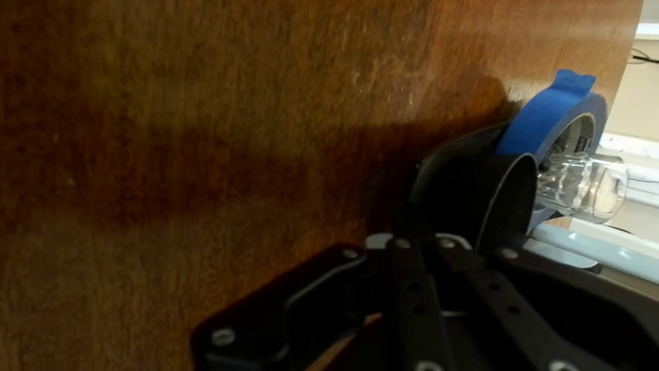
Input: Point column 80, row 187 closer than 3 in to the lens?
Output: no
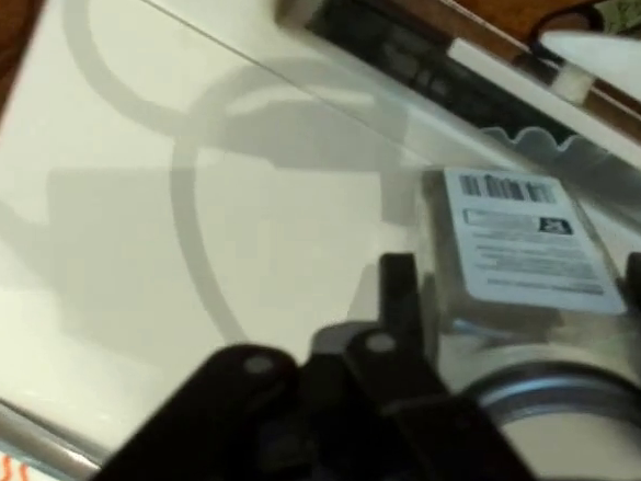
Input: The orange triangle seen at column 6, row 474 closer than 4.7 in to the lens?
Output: no
